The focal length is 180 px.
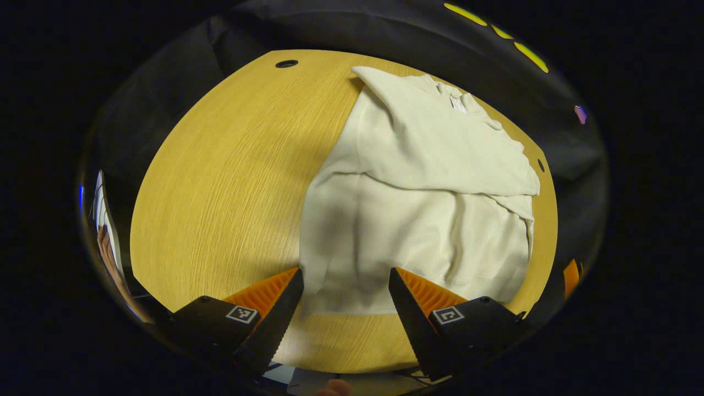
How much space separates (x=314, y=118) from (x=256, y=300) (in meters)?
0.222

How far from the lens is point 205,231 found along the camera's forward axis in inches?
5.98

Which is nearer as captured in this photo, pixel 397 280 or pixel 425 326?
pixel 425 326

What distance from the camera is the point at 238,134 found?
0.593 feet

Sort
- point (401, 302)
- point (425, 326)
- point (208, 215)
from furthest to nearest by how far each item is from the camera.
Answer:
point (208, 215) → point (401, 302) → point (425, 326)

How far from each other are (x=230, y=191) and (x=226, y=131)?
10.4cm

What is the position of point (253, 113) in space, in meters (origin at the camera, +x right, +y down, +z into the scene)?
(-0.136, -0.140, 0.190)

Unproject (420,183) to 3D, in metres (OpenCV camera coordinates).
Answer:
(0.076, -0.022, 0.181)

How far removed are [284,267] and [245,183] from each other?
0.110 meters

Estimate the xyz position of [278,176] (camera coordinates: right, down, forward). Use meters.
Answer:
(-0.078, -0.030, 0.176)

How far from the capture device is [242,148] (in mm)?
178

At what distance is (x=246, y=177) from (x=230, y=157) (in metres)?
0.045

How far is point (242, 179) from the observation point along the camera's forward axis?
170 millimetres

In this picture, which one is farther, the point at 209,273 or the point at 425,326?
the point at 209,273

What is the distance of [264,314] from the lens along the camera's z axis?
70 mm

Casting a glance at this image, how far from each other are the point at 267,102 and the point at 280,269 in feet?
0.822

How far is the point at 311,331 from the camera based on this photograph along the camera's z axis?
0.483ft

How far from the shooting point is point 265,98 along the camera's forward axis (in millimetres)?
197

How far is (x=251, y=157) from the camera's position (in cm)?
17.7

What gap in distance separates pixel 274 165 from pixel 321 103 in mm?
119

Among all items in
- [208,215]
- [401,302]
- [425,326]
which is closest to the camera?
[425,326]

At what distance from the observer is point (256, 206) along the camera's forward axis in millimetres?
167

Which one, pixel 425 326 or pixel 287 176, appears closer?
pixel 425 326
